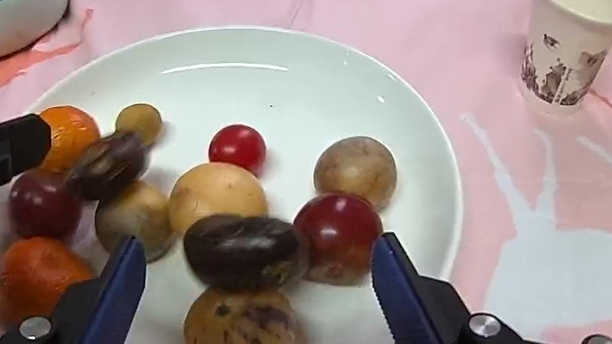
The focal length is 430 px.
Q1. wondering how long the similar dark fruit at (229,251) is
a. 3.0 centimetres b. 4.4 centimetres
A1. b.

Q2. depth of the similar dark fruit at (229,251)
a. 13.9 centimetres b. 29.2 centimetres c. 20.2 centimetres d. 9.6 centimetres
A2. a.

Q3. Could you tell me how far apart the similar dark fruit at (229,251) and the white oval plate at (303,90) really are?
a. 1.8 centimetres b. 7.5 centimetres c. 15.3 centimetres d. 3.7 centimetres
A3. c.

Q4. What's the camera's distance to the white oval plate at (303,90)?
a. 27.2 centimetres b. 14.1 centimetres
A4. a.

